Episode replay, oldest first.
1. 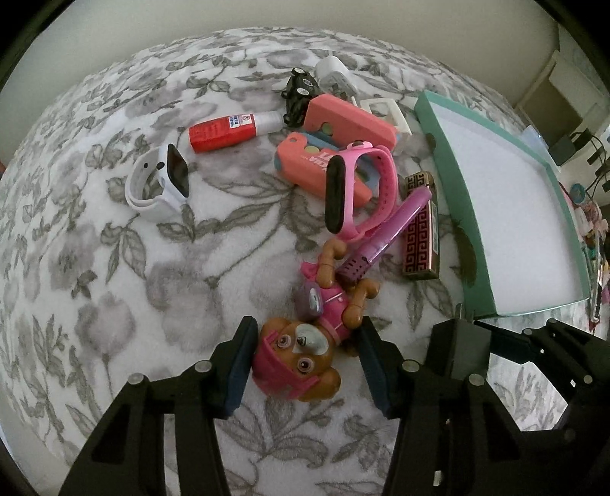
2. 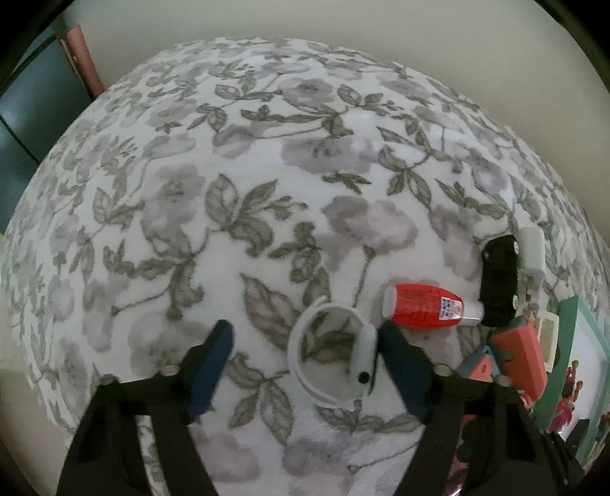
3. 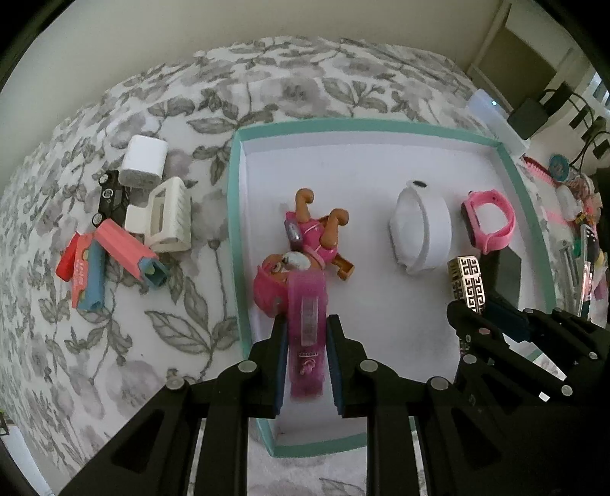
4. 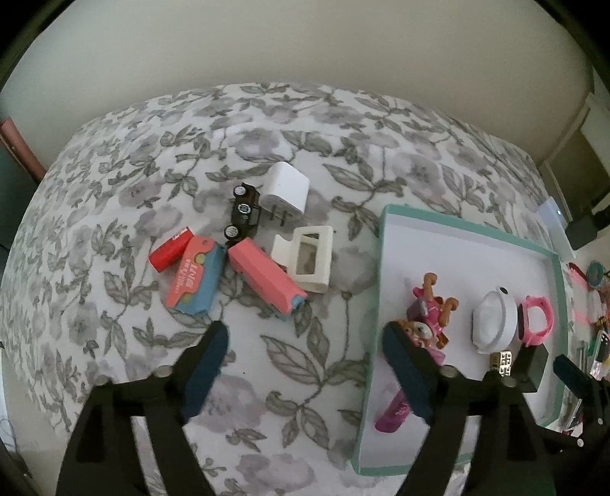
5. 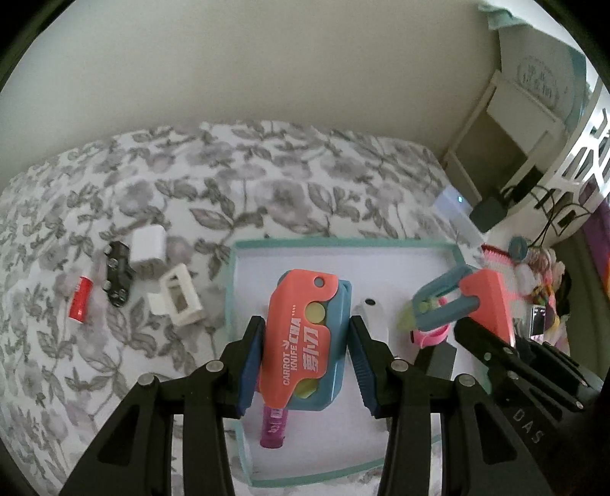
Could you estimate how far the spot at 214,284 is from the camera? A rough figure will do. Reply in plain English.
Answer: Somewhere near 23 cm.
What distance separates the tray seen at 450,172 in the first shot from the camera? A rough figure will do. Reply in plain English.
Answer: Approximately 15 cm.
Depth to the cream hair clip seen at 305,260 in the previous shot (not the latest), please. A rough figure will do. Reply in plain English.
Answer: Somewhere near 19 cm.
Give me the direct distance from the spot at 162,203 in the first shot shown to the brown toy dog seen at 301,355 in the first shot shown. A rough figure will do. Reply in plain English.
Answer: About 12 cm, straight-line.
